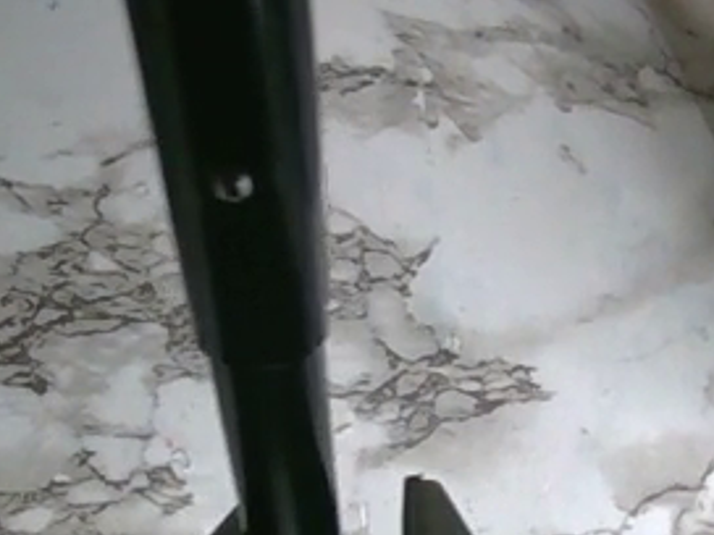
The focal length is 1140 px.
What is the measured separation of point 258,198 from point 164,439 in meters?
0.205

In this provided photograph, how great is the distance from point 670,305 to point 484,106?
95 mm

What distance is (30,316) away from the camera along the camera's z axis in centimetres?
25.7

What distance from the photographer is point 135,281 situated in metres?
0.274

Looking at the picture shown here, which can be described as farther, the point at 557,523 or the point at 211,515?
the point at 557,523

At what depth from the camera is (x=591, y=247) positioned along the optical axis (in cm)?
36.8

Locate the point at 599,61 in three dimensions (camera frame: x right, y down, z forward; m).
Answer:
(0.085, -0.071, 0.398)

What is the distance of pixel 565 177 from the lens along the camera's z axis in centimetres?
37.1

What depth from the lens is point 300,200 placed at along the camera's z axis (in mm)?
70

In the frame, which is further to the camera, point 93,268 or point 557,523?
point 557,523

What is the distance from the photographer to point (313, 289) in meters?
0.075

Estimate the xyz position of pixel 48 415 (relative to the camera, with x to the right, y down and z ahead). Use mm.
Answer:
(-68, 33, 253)

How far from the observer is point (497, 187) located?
0.352 meters

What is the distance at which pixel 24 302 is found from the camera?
0.845 feet

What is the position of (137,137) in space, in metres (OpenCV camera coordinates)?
(-0.054, -0.032, 0.287)

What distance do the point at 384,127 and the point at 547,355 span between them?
8.4 centimetres

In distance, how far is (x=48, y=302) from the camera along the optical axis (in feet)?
0.855

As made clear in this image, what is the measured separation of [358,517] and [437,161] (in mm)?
111

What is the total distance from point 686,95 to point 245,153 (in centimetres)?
38.2

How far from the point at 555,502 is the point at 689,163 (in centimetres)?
14.8
